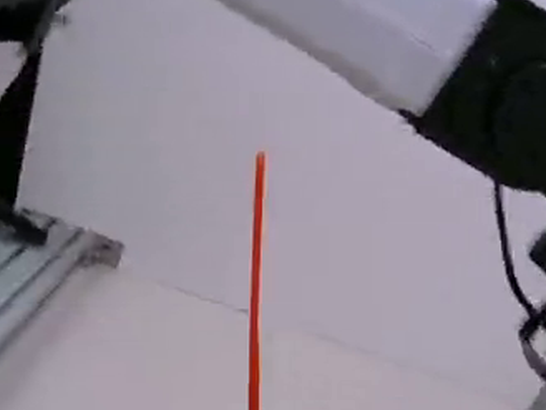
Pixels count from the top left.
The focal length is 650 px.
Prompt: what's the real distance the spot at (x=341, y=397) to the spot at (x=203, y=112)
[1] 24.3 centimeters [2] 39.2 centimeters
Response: [2]

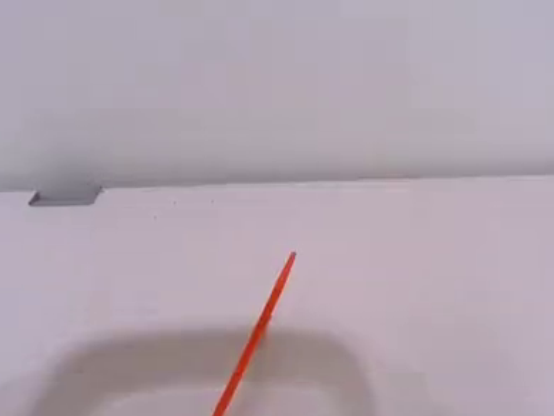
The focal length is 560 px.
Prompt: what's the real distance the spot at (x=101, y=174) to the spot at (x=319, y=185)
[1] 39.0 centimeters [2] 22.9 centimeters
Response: [2]

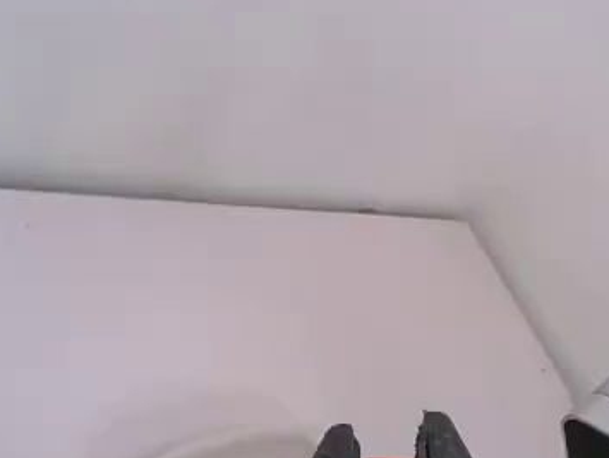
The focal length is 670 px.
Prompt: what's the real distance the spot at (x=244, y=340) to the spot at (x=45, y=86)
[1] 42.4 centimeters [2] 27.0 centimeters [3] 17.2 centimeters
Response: [2]

